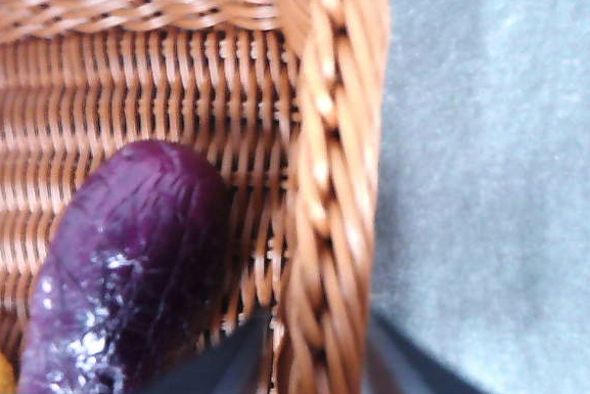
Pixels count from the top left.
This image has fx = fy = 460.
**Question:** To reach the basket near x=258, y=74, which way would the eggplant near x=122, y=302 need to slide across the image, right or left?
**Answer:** Right.

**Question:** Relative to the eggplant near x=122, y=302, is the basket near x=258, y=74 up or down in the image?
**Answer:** Up.

